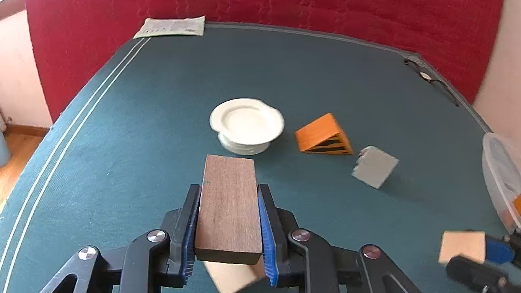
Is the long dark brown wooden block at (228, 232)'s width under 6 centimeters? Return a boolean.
True

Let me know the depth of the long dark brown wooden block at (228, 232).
9.1 centimeters.

